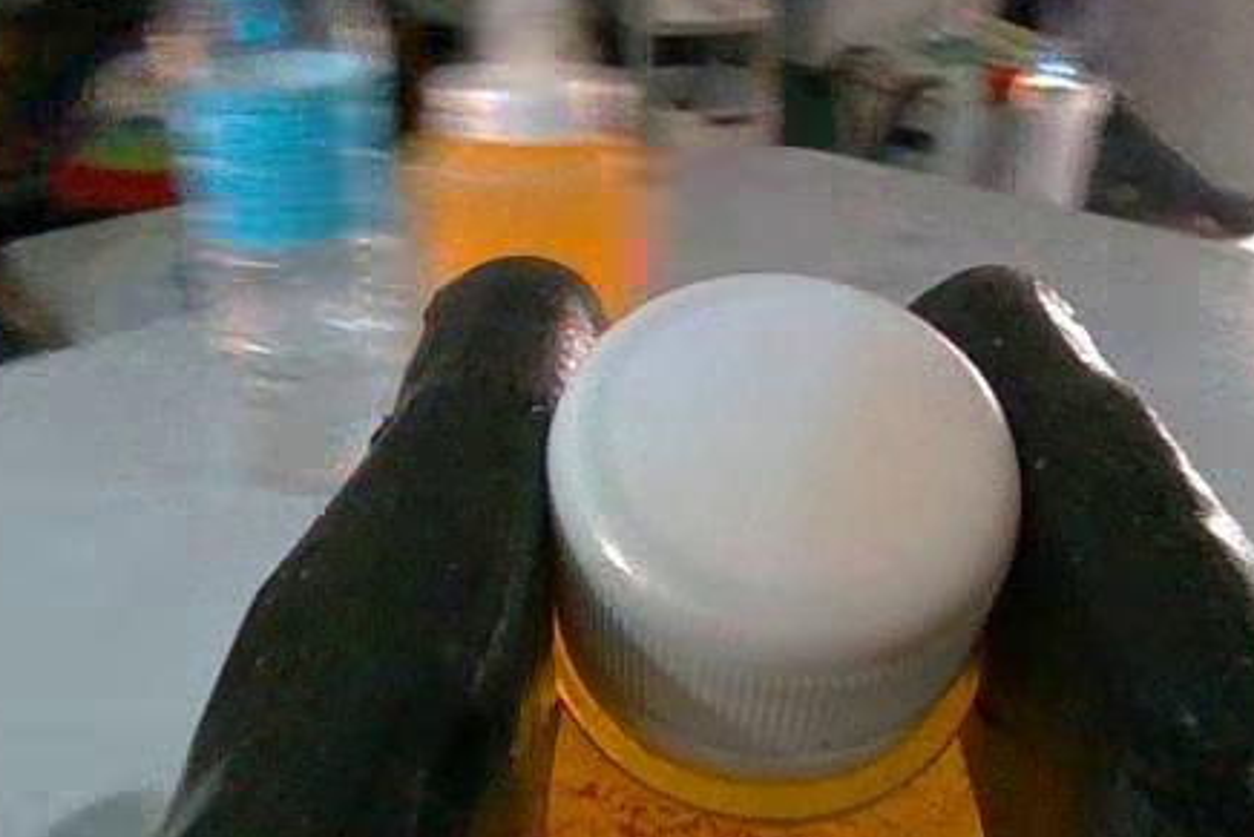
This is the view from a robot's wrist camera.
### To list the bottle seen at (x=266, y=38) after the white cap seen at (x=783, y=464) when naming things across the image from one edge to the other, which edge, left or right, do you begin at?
Right

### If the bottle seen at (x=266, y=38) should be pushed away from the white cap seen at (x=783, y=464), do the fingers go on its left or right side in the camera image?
Right

